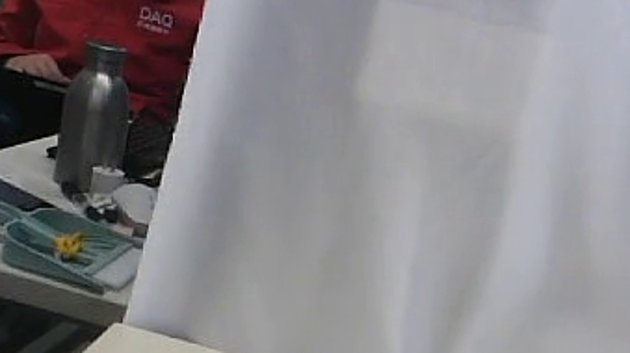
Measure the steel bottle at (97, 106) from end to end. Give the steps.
Physical span ≈ 17.7 cm
Edges: (84, 202), (106, 44)
Span in the image = √((106 - 84)² + (202 - 44)²) = 160 px
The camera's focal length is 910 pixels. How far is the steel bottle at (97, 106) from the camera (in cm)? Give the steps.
Distance = focal length · physical span / span in the image = 910 · 17.7 / 160 = 100.7 cm
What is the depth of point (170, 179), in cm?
65.1
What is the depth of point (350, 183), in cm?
63.3
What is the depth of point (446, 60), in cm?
59.8
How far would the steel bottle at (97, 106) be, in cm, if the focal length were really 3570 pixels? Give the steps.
Distance = focal length · physical span / span in the image = 3570 · 17.7 / 160 = 394.9 cm
